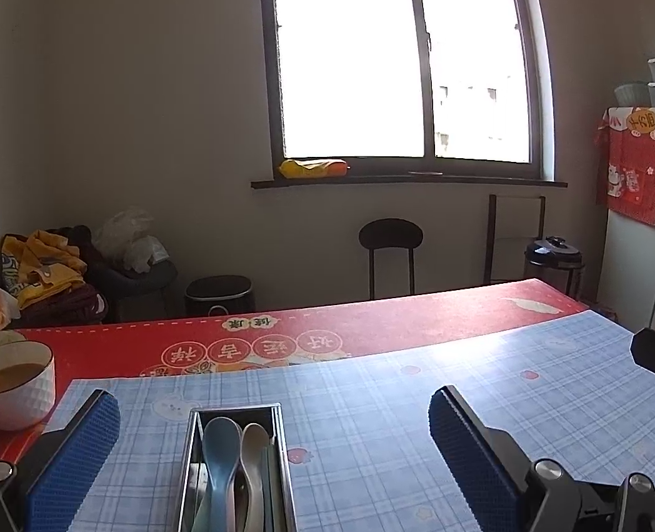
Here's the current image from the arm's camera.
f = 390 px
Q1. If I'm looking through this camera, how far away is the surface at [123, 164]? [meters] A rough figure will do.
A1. It's about 1.20 meters away.

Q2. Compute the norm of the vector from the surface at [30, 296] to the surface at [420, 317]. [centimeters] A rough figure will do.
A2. 85 centimeters

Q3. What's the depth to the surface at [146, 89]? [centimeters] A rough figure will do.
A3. Roughly 117 centimeters.

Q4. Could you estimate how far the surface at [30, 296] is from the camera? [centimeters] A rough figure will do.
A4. 69 centimeters, roughly.

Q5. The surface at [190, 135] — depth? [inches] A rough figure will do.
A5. Maybe 49 inches.

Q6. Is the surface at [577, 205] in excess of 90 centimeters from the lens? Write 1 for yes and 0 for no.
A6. 1

